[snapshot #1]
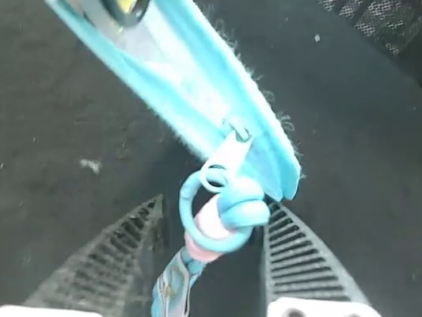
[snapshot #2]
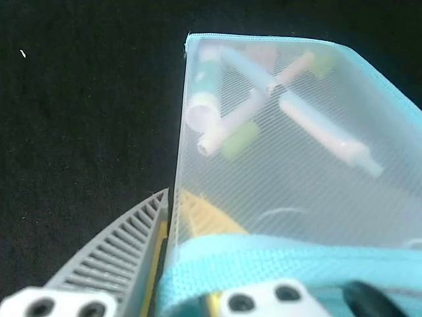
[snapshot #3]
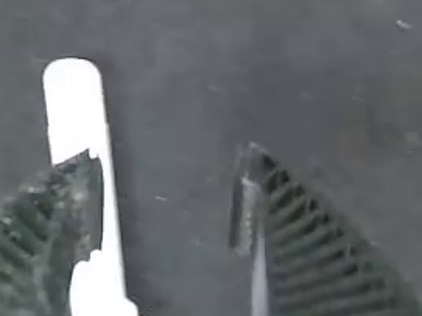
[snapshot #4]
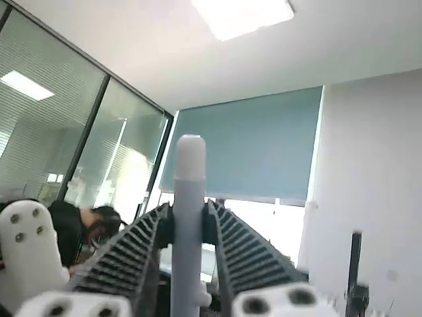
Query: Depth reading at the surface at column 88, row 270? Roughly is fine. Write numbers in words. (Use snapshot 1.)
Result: nine centimetres
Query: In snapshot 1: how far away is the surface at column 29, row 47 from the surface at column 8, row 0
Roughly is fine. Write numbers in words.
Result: six centimetres
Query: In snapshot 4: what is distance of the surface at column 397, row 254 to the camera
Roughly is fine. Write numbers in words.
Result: one hundred eighty centimetres
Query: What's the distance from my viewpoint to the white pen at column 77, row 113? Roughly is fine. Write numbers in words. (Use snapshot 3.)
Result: sixteen centimetres
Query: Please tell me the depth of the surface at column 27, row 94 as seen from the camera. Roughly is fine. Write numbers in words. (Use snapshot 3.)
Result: sixteen centimetres
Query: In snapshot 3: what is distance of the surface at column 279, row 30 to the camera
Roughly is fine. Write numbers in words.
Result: seventeen centimetres
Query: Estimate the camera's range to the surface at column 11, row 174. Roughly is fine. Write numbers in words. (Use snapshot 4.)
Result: two hundred fifty-two centimetres
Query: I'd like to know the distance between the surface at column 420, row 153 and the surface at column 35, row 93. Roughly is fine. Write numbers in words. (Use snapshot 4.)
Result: two hundred ninety-nine centimetres
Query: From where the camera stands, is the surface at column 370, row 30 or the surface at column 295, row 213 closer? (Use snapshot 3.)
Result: the surface at column 295, row 213
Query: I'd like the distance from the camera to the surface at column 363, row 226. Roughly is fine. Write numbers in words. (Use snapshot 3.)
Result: nineteen centimetres
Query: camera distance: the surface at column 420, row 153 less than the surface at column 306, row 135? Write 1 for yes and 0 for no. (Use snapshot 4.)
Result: 1
